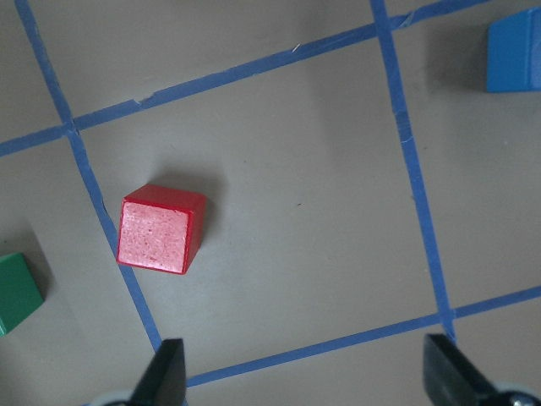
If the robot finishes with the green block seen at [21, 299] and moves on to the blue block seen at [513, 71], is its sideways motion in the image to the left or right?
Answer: right
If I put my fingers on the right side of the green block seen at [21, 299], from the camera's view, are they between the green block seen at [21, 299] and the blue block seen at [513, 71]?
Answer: yes
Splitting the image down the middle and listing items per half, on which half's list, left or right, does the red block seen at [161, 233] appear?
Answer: left
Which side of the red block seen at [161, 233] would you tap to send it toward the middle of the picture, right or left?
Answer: left
